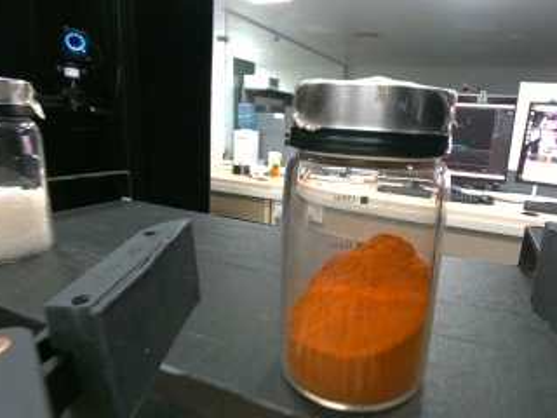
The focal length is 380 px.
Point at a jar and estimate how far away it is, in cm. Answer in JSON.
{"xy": [4, 197], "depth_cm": 21.6}
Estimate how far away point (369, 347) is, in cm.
12.5
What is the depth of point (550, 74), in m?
4.52
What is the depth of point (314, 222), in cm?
12.5
